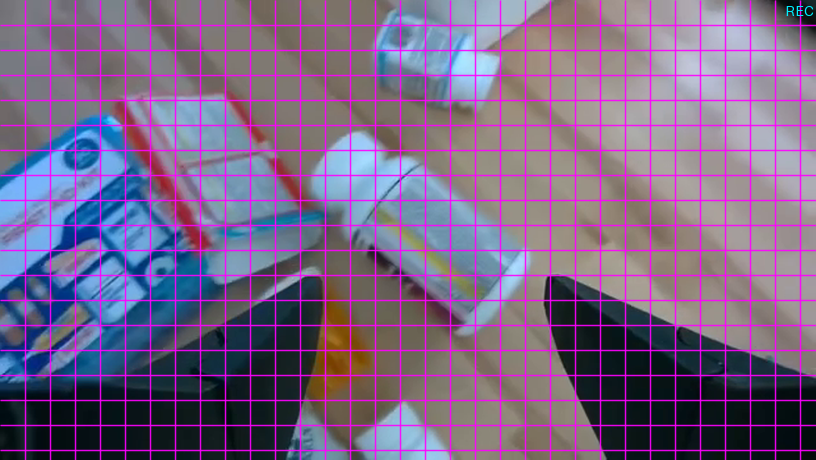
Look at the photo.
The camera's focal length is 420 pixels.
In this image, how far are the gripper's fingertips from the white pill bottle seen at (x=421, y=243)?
4.5 in

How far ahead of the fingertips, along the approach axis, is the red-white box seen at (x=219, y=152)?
6.3 in

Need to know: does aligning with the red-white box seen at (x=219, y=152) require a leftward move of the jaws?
yes

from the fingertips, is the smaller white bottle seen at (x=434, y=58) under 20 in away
yes

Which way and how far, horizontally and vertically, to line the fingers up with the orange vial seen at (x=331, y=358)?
left 2.1 in and down 3.9 in

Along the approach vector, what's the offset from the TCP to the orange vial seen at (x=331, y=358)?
4.1 in

